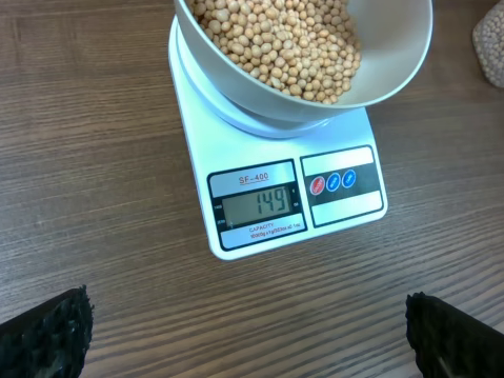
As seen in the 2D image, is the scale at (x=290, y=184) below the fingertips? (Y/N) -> N.
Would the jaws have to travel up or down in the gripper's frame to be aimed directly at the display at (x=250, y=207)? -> Go down.
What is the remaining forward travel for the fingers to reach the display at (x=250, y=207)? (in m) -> I'd say 0.144 m.
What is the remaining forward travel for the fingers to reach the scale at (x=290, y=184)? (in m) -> I'd say 0.162 m.
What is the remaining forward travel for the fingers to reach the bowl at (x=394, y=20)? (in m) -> I'd say 0.196 m.
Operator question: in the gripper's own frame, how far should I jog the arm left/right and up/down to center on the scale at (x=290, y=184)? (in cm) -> Move the gripper 2.5 cm to the right and 3.8 cm down.
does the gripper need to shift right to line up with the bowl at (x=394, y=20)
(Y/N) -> Y
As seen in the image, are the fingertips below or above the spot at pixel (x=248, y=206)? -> In the image, the fingertips are below the spot at pixel (x=248, y=206).
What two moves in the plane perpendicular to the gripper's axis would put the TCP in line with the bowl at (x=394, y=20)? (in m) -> The alignment correction needed for the bowl at (x=394, y=20) in the gripper's own frame is 0.096 m to the right and 0.074 m up.
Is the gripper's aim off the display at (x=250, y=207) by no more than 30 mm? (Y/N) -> N
